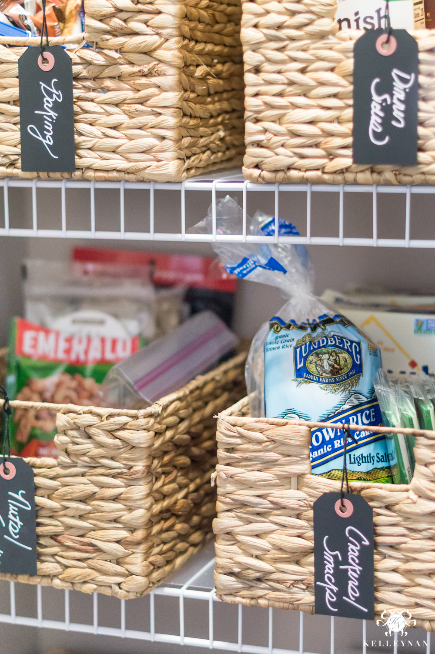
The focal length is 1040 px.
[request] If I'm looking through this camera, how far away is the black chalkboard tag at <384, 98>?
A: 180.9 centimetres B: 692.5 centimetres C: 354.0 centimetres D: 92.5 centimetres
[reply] D: 92.5 centimetres
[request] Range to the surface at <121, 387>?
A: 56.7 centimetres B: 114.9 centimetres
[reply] B: 114.9 centimetres
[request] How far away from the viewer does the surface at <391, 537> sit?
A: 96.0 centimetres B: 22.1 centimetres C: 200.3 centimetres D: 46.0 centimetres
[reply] A: 96.0 centimetres
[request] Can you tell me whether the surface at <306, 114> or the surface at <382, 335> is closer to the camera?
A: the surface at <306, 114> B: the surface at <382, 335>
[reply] A: the surface at <306, 114>
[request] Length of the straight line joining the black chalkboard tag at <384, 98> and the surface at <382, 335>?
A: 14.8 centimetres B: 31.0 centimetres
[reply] B: 31.0 centimetres
